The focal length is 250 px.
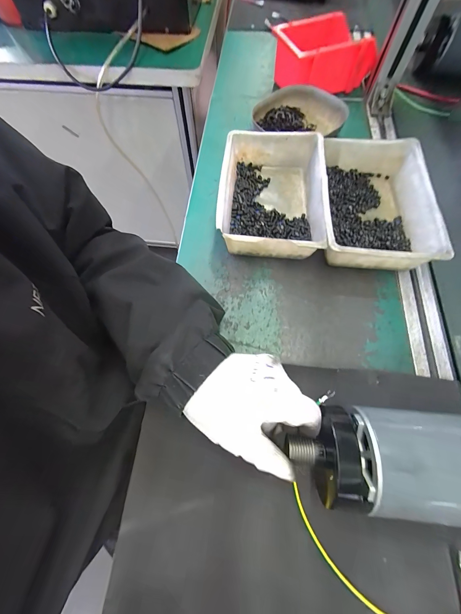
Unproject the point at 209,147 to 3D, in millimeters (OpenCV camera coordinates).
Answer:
(-39, -298, 467)

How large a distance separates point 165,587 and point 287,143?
0.546 m

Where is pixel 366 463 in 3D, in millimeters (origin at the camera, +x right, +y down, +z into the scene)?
(109, 126, 202)

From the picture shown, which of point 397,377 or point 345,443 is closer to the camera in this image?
point 345,443

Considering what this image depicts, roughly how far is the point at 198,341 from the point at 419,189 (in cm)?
36.6

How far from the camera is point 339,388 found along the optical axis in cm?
27.1

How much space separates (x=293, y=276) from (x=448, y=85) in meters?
0.554

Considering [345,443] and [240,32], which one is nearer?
[345,443]

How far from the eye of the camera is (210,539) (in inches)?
9.32

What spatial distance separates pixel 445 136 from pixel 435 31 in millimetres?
200

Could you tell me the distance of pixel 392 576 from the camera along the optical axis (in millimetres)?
217

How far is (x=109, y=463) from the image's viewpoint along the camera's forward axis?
0.265m

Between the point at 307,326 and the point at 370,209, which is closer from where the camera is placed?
the point at 307,326

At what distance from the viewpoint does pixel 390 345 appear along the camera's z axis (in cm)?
30.1

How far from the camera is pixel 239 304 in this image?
1.083 ft

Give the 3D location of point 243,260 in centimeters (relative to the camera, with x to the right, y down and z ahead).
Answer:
(1.9, -6.6, 35.6)

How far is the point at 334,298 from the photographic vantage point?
1.079ft

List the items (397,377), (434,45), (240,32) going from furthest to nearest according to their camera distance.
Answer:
(240,32) > (434,45) > (397,377)

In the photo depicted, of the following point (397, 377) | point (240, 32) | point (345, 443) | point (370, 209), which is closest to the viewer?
point (345, 443)

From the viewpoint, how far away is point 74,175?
0.243m

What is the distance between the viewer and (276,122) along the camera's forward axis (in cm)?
45.5

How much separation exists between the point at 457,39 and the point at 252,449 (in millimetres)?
744

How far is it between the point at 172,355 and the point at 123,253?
0.440 feet
